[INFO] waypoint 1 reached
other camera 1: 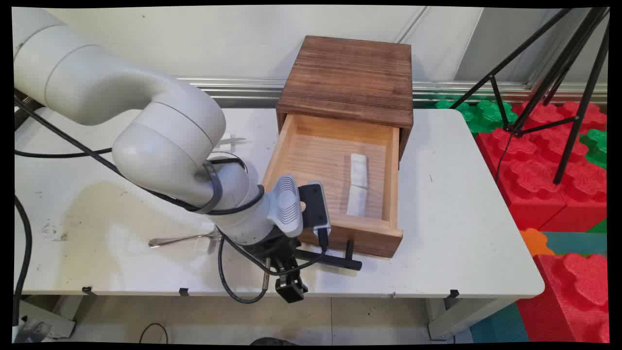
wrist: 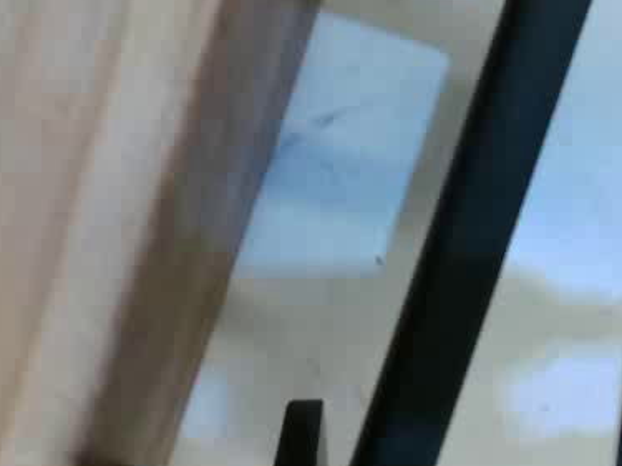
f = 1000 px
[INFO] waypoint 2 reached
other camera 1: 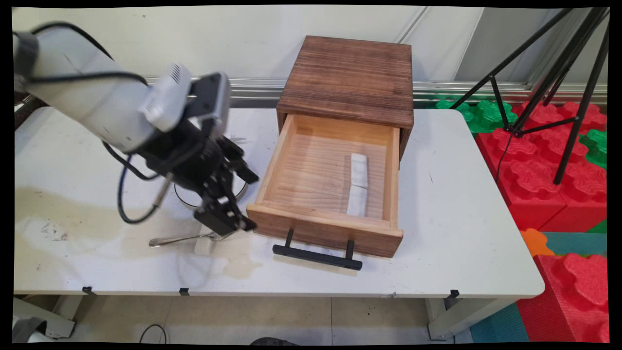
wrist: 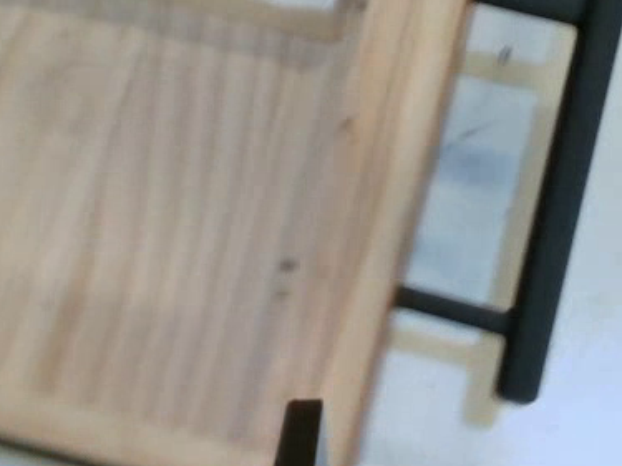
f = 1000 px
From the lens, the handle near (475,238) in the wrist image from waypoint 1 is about 17.7cm away.
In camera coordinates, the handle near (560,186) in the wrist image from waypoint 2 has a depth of 34.6cm.
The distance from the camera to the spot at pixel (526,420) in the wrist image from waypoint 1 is 24.8cm.
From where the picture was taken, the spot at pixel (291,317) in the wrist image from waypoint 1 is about 25.2cm away.
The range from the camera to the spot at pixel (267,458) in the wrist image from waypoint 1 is 25.1cm.
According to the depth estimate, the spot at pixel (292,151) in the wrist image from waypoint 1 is 25.4cm from the camera.
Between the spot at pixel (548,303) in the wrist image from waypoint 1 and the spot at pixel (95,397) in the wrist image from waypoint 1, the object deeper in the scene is the spot at pixel (548,303) in the wrist image from waypoint 1.
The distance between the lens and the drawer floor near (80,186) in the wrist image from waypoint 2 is 42.2cm.
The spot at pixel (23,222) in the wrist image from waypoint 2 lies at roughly 42.1cm from the camera.
